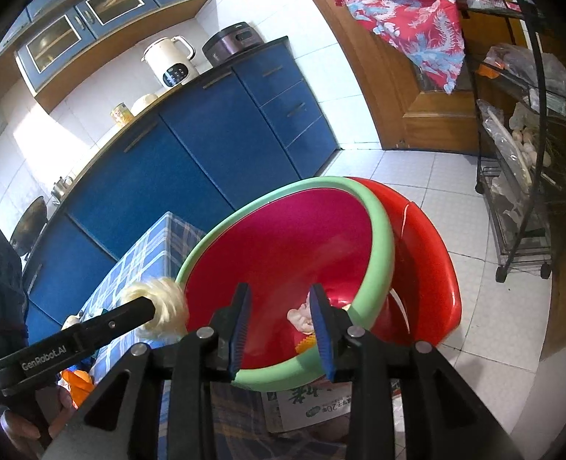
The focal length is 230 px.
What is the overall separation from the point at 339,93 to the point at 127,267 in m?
1.195

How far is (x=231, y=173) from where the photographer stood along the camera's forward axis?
89.0 centimetres

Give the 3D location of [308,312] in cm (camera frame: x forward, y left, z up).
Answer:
(38.7, -4.7, -14.8)

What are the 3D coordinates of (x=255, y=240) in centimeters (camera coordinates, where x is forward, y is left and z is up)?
(33.7, 4.1, -1.6)

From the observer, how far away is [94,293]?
16.38 inches

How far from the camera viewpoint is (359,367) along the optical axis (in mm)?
61

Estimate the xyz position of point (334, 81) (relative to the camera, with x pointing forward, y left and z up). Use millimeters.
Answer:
(969, -270, 772)

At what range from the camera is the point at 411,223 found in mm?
218

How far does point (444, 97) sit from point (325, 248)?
0.921 metres

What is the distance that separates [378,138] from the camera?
3.539 ft

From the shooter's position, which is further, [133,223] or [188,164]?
[188,164]

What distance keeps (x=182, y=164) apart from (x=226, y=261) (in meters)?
0.586

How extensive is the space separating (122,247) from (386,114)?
1276 millimetres

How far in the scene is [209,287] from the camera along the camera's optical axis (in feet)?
0.951

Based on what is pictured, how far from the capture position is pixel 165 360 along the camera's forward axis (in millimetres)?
63

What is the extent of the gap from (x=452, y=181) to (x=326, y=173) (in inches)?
27.50

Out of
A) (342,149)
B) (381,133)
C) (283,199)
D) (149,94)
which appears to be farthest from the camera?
(342,149)

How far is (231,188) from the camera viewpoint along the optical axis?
0.906m

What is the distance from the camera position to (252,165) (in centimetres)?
95.3

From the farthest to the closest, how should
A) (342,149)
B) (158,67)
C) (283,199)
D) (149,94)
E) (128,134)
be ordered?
(342,149) > (149,94) > (158,67) > (128,134) > (283,199)

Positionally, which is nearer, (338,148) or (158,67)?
(158,67)

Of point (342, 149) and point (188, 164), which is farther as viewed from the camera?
point (342, 149)

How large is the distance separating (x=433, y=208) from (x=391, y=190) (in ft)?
2.177
